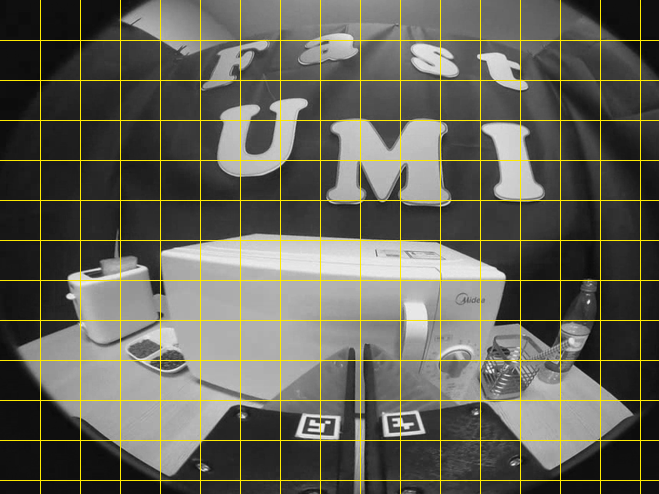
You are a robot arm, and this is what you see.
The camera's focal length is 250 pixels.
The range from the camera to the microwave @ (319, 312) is 23.2 centimeters.
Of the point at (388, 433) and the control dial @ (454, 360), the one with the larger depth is the control dial @ (454, 360).
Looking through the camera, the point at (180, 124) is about 71.8 centimeters away.
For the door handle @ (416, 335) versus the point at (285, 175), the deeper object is the point at (285, 175).
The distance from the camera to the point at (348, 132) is 65.0 centimeters.
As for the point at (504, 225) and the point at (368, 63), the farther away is the point at (368, 63).
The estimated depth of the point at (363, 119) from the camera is 64.3 centimeters.
